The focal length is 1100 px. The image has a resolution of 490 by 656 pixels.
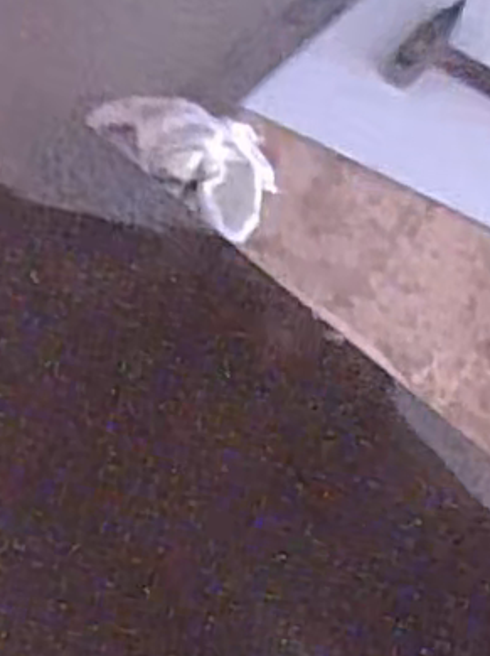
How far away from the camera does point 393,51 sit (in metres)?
0.915

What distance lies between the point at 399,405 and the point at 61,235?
0.235 metres

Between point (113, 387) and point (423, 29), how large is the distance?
1.478ft

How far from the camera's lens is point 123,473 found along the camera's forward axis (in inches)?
24.63

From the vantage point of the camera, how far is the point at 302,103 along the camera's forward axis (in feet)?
2.909

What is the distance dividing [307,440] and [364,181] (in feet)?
0.926

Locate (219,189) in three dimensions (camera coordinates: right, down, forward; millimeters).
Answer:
(-18, -96, 786)

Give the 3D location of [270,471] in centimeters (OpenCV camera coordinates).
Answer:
(1.5, 8.3, 63.4)

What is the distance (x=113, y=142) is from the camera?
0.814 meters

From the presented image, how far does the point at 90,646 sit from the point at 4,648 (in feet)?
0.152

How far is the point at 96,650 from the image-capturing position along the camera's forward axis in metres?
0.588

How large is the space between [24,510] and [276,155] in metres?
0.375

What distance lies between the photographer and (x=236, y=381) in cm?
66.1

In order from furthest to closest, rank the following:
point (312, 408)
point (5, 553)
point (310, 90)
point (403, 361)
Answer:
point (310, 90) > point (403, 361) > point (312, 408) > point (5, 553)

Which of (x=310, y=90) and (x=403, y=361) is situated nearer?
(x=403, y=361)

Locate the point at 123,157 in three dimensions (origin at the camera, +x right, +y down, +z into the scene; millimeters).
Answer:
(-87, -121, 806)

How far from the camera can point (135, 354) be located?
66.2 cm

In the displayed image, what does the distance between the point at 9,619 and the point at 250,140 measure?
41.2 centimetres

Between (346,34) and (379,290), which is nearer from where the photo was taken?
(379,290)

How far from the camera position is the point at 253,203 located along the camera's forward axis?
787 mm

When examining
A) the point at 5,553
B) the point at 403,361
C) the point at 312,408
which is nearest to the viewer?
the point at 5,553

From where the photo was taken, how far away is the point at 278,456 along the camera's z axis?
0.641m

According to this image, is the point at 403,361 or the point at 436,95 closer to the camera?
the point at 403,361
